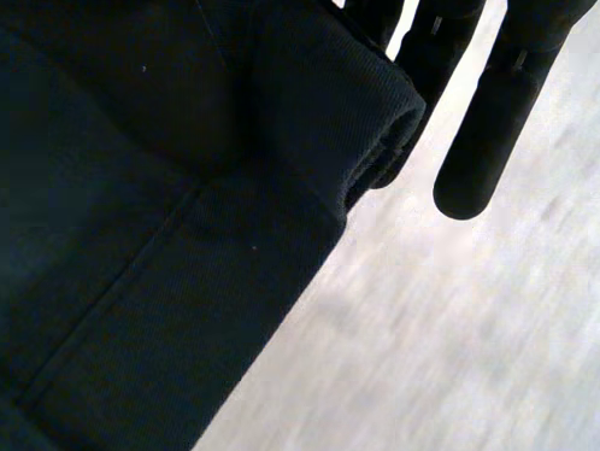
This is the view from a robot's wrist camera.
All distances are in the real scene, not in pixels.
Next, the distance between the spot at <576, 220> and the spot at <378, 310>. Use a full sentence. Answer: The spot at <576, 220> and the spot at <378, 310> are 281mm apart.
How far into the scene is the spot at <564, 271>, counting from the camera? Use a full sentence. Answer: The depth of the spot at <564, 271> is 566mm.
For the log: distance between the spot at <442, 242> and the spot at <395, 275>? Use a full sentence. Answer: Measured point to point, the spot at <442, 242> and the spot at <395, 275> are 72mm apart.
